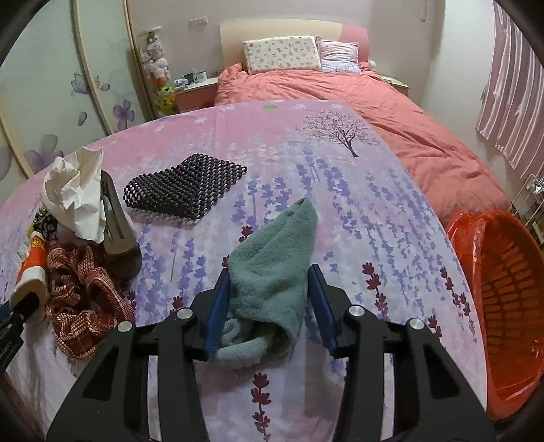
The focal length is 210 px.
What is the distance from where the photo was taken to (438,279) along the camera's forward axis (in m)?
0.113

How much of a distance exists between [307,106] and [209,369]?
13.86 inches

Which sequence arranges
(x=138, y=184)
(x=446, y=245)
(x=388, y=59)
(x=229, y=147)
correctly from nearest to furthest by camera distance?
(x=446, y=245) → (x=138, y=184) → (x=229, y=147) → (x=388, y=59)

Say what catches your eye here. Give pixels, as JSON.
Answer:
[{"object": "orange bag", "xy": [503, 292]}]

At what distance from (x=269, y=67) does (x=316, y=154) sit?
1707 mm

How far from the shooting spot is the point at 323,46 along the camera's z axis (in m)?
1.390

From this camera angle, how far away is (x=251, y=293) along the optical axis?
10.8cm

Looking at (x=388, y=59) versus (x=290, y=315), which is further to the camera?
(x=388, y=59)

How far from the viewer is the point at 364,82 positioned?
1.284 meters

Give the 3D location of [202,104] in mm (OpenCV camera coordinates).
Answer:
(-604, -1027, 1565)

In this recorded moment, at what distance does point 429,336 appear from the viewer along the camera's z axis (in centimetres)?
5.3

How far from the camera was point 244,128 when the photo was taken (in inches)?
10.04

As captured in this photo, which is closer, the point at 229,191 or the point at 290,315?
the point at 290,315

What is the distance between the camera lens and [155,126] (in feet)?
0.980

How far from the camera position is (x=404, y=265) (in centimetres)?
12.4

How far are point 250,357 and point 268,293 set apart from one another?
0.036 metres

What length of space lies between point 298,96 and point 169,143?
1028 millimetres

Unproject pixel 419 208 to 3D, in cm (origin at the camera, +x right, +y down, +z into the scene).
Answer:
(13.3, -1.2, 15.6)
